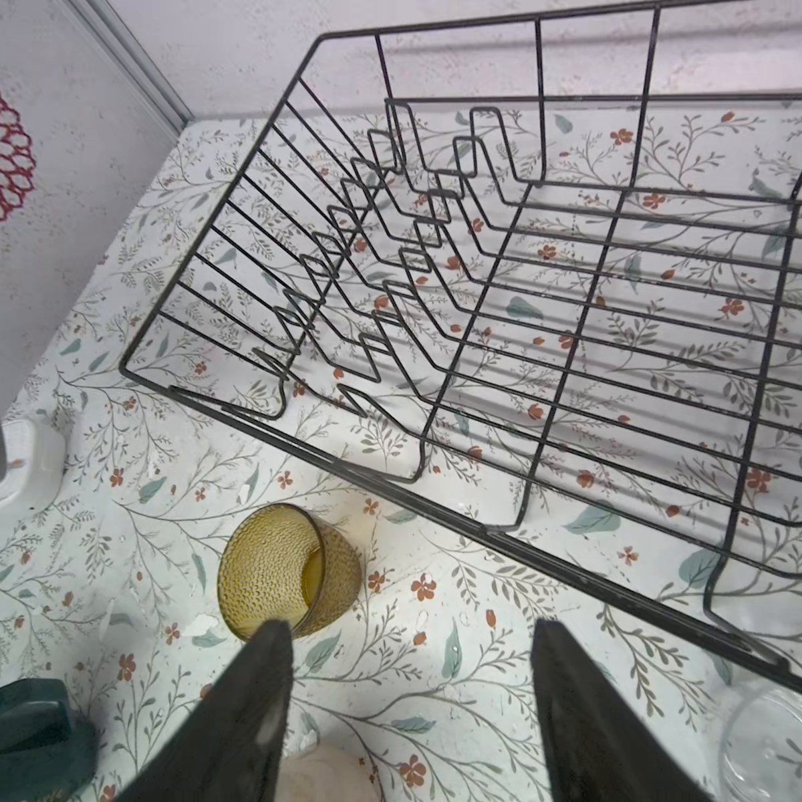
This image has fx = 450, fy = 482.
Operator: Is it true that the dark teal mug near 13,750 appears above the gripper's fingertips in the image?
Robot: no
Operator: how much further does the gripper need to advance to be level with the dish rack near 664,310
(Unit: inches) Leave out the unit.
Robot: 10.2
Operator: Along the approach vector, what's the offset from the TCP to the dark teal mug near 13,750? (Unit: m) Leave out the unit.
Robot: 0.099
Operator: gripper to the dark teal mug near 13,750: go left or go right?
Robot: left
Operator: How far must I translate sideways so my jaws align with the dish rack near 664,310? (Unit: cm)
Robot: 18.3 to the right
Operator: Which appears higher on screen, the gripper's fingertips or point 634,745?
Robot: the gripper's fingertips
